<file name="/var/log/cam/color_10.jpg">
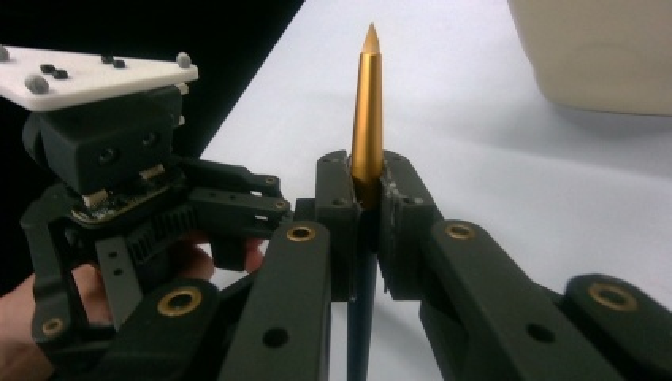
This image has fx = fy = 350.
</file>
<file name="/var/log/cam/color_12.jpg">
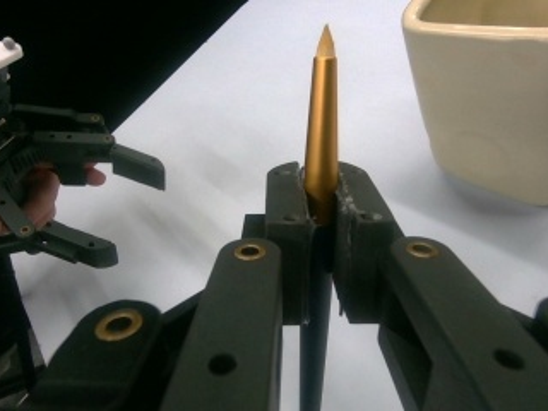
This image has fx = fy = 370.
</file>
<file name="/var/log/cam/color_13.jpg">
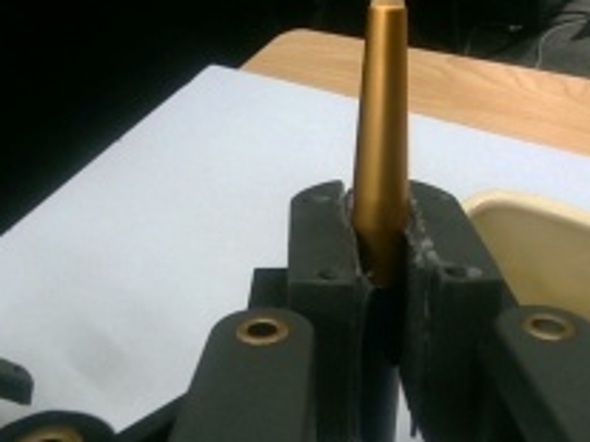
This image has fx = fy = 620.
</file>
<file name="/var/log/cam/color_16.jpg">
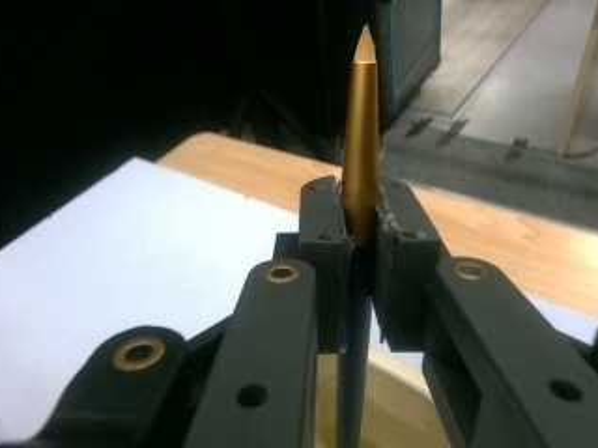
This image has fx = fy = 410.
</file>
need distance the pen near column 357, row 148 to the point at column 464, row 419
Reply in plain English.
The distance of the pen near column 357, row 148 from the point at column 464, row 419 is about 6.1 centimeters.

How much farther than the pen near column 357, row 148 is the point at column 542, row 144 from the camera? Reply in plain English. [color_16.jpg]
How much farther the point at column 542, row 144 is than the pen near column 357, row 148 from the camera: 133.7 centimeters.

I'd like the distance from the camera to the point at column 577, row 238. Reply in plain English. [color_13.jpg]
The point at column 577, row 238 has a depth from the camera of 22.6 centimeters.

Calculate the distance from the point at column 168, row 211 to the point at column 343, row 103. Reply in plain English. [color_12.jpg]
Going straight from the point at column 168, row 211 to the point at column 343, row 103 covers 18.4 centimeters.

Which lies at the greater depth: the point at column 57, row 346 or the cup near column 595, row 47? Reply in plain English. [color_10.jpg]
Between the point at column 57, row 346 and the cup near column 595, row 47, the greater distance from the camera belongs to the cup near column 595, row 47.

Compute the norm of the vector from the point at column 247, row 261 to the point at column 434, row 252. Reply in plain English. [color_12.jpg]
In the real scene, the point at column 247, row 261 and the point at column 434, row 252 are separated by 3.7 centimeters, point to point.

